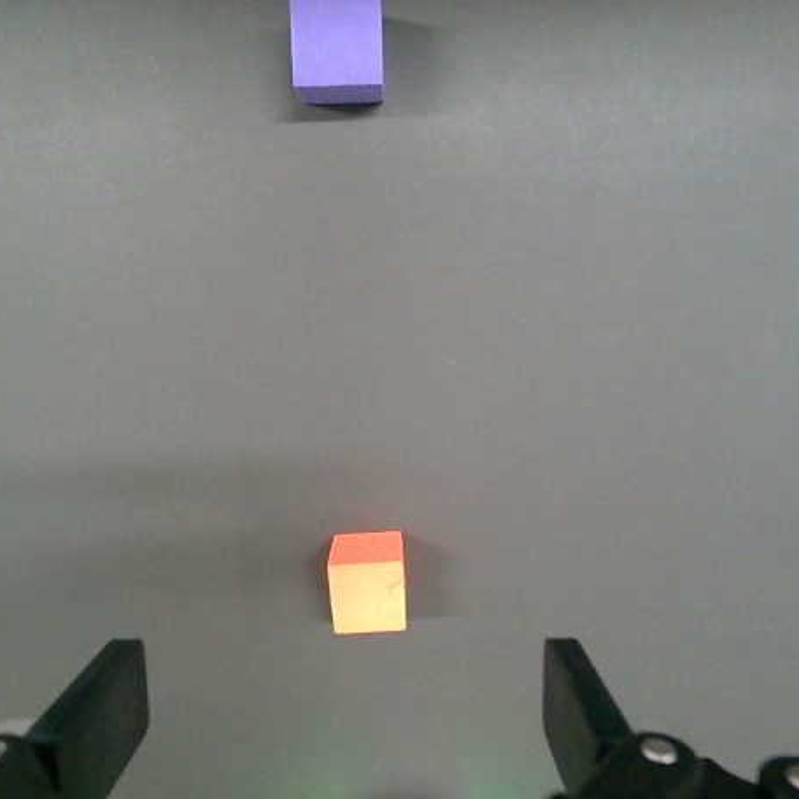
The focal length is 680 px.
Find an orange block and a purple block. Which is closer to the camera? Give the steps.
Orange block: pixel (365, 561), depth ≈ 55.9 cm
Purple block: pixel (333, 34), depth ≈ 45.2 cm
Compare the depths: 45.2 < 55.9
Closer to the camera: purple block
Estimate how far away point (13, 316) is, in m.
0.57
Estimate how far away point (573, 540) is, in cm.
60.1
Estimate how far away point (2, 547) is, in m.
0.62
